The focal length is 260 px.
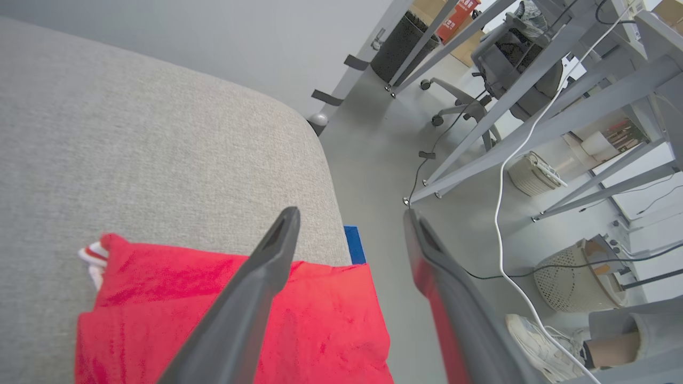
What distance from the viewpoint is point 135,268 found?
0.512ft

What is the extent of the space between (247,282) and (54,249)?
0.156 m

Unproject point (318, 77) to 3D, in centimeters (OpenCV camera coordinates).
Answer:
(-3.9, -20.6, 47.6)

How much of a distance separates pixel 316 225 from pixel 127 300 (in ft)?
0.520

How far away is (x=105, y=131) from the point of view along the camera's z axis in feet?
0.634

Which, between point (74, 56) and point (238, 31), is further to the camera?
point (238, 31)

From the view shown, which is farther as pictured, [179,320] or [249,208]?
[249,208]

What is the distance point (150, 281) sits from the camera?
0.516 ft

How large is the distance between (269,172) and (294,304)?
0.131m

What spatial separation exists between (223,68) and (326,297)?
39.3 cm

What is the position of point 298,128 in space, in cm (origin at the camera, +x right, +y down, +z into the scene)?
(-5.4, -8.2, 34.8)

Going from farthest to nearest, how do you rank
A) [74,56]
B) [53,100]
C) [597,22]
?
[597,22] → [74,56] → [53,100]

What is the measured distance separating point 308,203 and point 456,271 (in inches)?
8.49

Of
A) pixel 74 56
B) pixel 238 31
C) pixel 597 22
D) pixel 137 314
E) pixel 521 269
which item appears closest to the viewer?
pixel 137 314

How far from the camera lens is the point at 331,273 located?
233 millimetres

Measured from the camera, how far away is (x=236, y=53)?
0.402 meters

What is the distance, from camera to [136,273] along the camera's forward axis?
0.155 meters

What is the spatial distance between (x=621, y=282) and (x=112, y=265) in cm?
158.9

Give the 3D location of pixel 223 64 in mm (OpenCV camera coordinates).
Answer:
(-185, -201, 414)

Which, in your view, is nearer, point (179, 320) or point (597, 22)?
point (179, 320)

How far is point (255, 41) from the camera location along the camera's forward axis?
1.288 ft

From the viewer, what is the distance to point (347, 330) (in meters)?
0.209

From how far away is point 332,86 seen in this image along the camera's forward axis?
502mm
